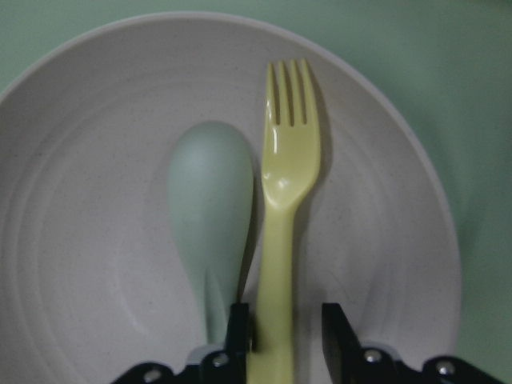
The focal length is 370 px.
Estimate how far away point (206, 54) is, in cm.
14.4
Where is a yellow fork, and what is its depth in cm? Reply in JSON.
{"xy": [284, 160], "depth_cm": 14.8}
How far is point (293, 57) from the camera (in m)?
0.14
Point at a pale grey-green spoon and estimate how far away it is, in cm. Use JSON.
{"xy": [210, 201], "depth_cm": 14.6}
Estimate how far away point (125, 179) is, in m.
0.16
